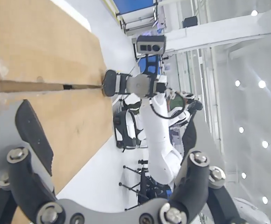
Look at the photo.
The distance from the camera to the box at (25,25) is 0.15 meters.
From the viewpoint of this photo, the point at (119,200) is 2.86 meters away.
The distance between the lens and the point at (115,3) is 3.68 meters.
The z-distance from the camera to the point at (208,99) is 6.65 meters.
